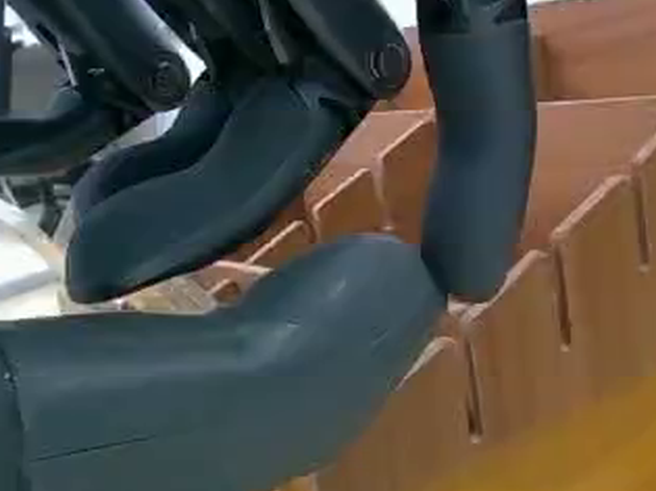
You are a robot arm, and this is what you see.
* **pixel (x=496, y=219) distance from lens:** 13.5 cm
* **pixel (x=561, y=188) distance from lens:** 23.4 cm
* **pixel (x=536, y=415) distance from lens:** 17.3 cm
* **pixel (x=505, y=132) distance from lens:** 13.4 cm
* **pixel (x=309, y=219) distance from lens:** 26.0 cm
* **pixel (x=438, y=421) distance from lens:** 16.4 cm
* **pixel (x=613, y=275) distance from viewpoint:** 17.8 cm
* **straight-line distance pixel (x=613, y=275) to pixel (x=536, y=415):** 3.2 cm
